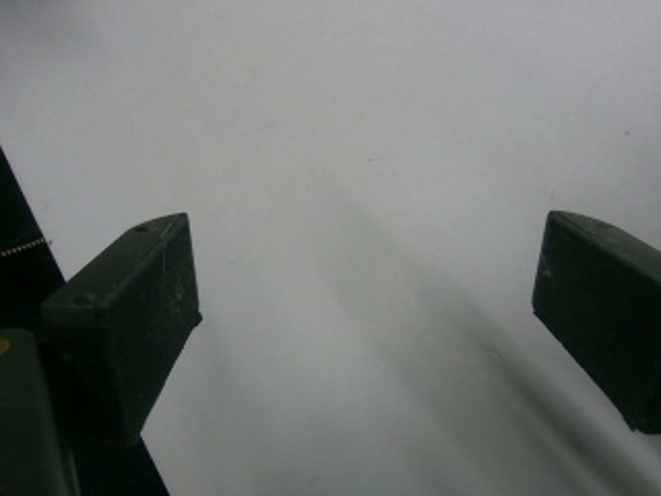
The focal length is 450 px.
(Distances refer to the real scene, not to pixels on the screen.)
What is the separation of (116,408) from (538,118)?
15.5 centimetres

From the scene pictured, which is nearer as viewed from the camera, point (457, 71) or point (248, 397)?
point (248, 397)

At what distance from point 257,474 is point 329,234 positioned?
0.079 metres

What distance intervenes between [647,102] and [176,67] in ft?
0.640

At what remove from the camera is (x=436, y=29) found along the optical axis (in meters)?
0.185

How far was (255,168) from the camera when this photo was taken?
0.178 m

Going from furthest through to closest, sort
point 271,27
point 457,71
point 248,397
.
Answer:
point 271,27, point 457,71, point 248,397

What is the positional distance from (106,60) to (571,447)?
0.841ft

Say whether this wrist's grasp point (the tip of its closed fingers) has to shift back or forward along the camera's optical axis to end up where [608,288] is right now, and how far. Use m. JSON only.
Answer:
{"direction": "back", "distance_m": 0.032}

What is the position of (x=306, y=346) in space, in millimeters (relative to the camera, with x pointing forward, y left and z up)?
(144, 8, -31)

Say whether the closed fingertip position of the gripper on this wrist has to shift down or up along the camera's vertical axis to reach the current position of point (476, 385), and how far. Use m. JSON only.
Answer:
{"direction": "down", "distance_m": 0.033}

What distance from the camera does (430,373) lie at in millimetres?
132

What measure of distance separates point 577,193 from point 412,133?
60mm

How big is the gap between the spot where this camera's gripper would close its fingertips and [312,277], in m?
0.044

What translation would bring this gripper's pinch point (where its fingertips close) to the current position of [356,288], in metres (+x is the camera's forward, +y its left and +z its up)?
(0.036, 0.001, -0.007)

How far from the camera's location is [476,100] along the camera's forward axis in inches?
6.56

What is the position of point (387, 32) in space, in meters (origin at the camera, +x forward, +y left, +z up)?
(0.191, -0.024, 0.092)

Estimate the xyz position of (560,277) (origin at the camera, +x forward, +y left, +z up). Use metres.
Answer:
(0.094, -0.048, -0.006)

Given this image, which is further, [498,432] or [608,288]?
[498,432]

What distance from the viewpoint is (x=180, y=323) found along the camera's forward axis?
9.5cm

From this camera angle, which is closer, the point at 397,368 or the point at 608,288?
the point at 608,288

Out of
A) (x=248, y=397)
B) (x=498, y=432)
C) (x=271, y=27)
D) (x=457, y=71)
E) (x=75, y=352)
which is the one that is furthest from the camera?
(x=271, y=27)

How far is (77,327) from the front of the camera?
68 millimetres

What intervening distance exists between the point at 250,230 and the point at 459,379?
88mm

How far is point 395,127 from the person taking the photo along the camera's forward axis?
17.0cm

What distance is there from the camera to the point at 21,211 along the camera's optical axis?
0.210 metres

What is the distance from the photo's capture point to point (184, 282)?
0.098 meters
